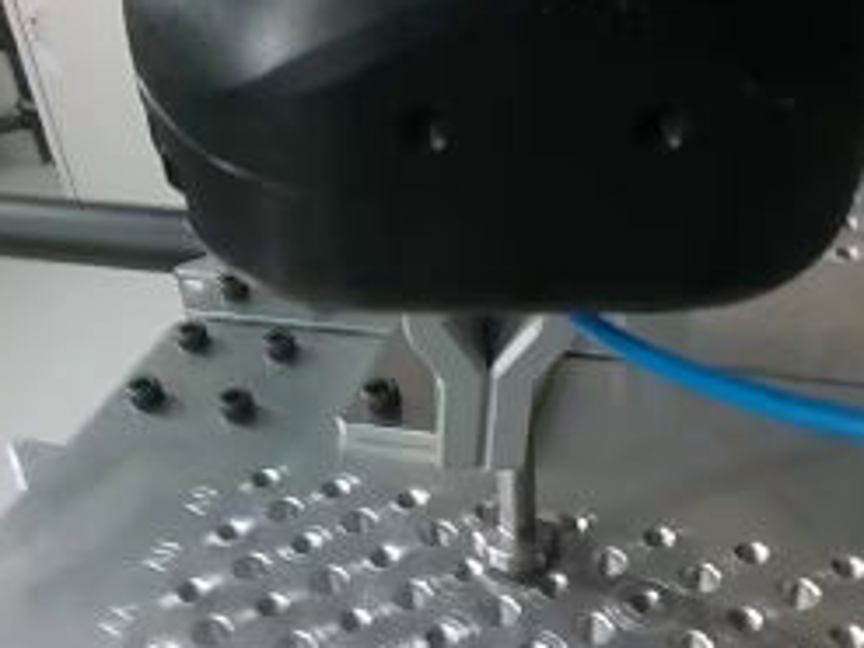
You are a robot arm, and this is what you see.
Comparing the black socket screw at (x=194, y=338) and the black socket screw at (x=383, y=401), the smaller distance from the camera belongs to the black socket screw at (x=383, y=401).
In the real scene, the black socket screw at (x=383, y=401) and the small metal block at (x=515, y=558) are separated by 6.3 centimeters, point to point.
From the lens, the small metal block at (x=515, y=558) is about 23.8 centimeters away.
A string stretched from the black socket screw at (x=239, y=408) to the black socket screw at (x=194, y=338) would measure 4.1 centimeters.
